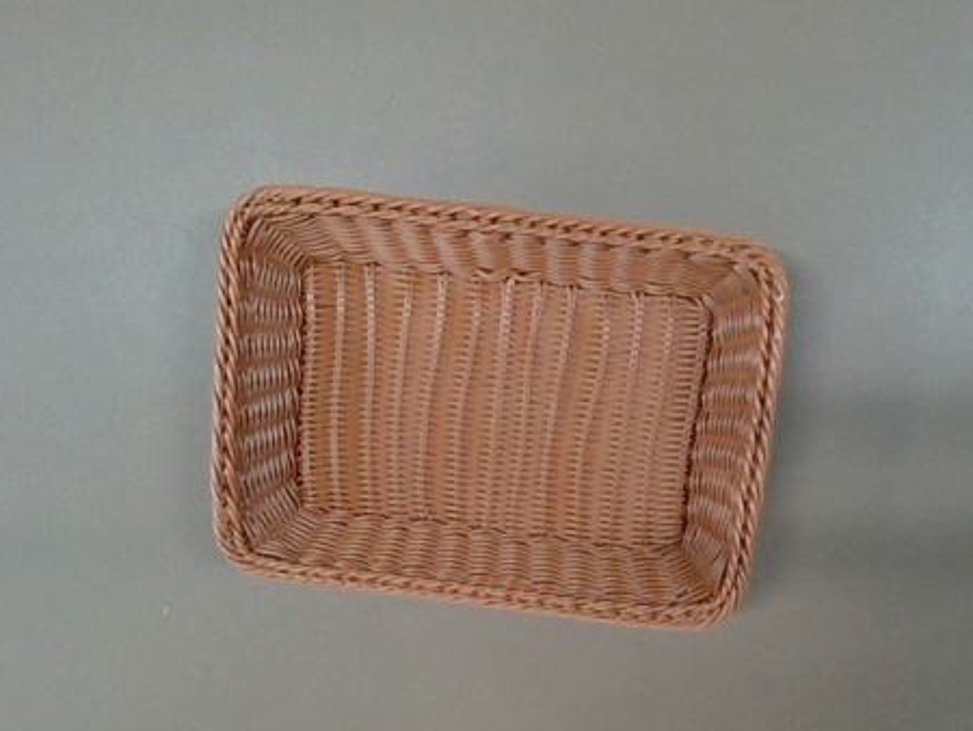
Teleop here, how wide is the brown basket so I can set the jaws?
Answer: about 24.4cm
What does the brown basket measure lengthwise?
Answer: about 34.3cm
